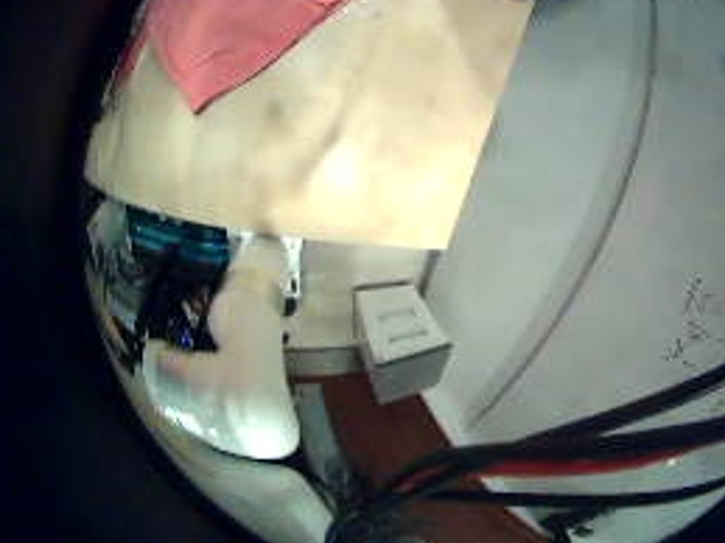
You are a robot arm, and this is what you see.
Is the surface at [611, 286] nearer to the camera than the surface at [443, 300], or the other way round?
The surface at [611, 286]

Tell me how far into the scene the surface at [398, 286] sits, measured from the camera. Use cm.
136.2 centimeters

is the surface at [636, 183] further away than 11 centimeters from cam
Yes

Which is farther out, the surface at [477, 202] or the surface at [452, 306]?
The surface at [452, 306]

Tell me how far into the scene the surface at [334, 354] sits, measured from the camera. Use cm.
167.4 centimeters

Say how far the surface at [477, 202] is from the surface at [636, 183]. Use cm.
70.3 centimeters

